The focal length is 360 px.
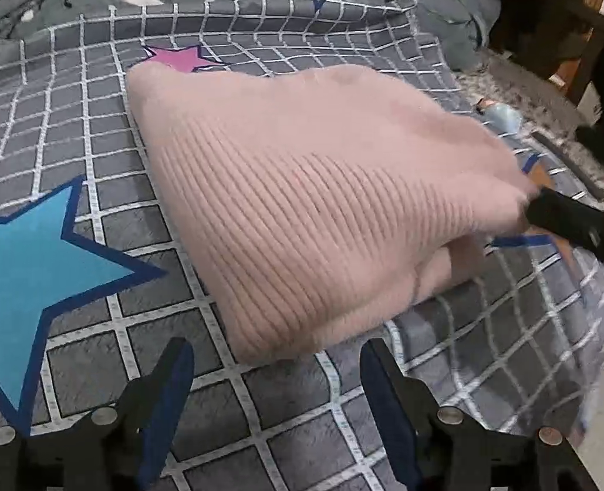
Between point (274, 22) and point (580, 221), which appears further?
point (274, 22)

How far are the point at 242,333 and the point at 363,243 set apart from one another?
5.8cm

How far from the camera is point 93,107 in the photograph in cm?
28.8

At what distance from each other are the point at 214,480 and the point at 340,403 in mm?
74

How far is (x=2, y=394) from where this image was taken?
11.2cm

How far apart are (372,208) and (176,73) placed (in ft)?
0.683

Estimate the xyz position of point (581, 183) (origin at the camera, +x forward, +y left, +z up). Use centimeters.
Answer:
(37.7, -38.4, 8.6)

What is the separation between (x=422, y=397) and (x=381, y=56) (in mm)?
604

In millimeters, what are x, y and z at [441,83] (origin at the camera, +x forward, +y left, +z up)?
(511, -228, 260)

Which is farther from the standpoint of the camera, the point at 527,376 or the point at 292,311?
the point at 527,376

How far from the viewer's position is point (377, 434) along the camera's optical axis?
17.0 centimetres

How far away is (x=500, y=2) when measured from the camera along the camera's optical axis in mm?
619

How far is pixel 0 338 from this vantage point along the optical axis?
0.127 metres

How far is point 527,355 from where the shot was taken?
0.723ft

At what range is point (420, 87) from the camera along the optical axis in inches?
18.95

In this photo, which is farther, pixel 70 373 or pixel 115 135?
pixel 115 135

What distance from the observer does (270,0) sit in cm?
43.8
